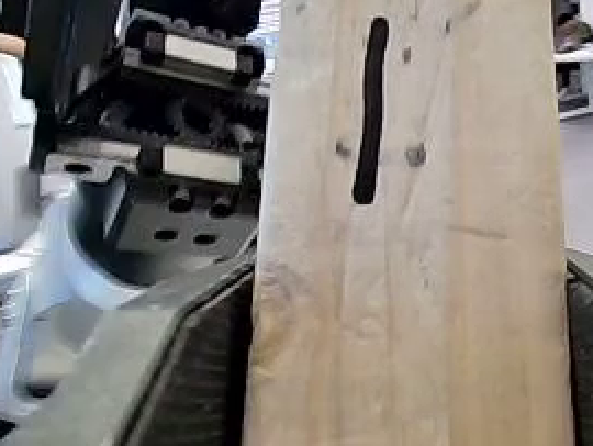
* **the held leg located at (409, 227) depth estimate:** 0.08 m
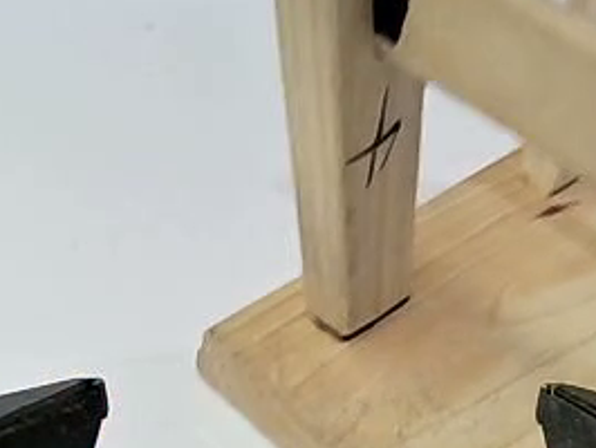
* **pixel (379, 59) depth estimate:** 0.18 m
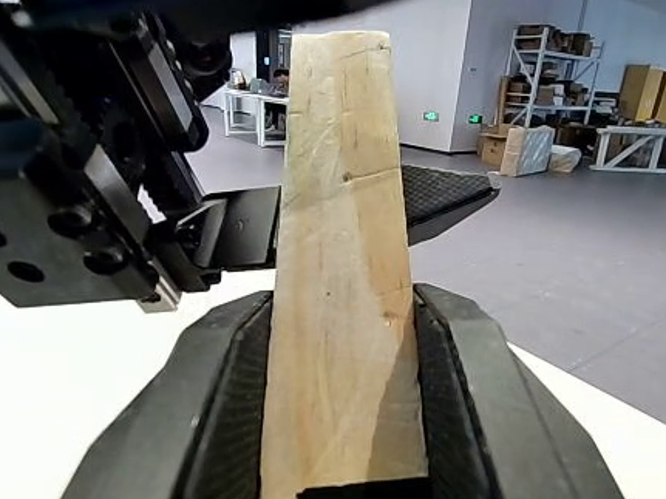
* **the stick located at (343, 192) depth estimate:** 0.11 m
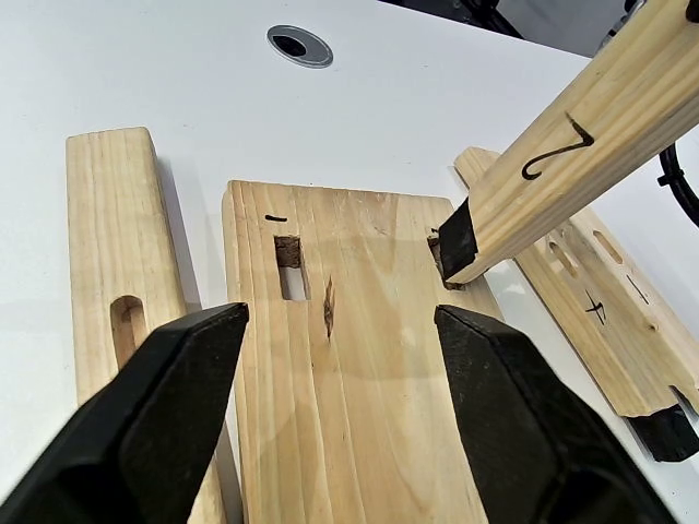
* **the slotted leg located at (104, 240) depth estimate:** 0.14 m
